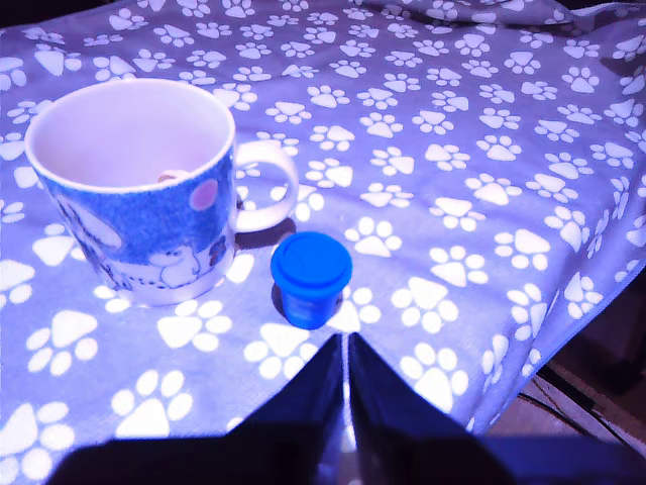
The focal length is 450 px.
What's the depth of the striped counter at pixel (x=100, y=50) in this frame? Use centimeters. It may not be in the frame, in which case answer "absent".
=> absent
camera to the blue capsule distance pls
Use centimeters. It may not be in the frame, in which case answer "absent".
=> 19.5
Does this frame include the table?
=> yes
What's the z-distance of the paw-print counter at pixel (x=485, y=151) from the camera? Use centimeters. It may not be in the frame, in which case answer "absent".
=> 34.1
